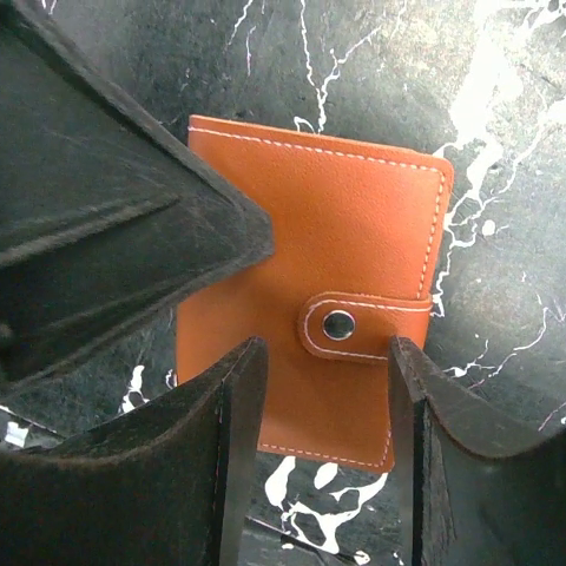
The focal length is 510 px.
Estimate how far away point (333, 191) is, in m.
0.145
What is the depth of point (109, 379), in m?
0.192
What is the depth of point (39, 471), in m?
0.043
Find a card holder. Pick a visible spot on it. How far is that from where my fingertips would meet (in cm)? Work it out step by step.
Where the fingertips would meet: at (324, 349), depth ≈ 14.9 cm
Card holder: at (351, 195), depth ≈ 14.5 cm
Forward = object depth − fingertip depth = 14.5 − 14.9 = -0.4 cm
Right of the fingertips ≈ 0.8 cm
Down from the fingertips ≈ -4.4 cm
Distance = √(forward² + right² + down²) = √((-0.4)² + 0.8² + (-4.4)²) = 4.5 cm
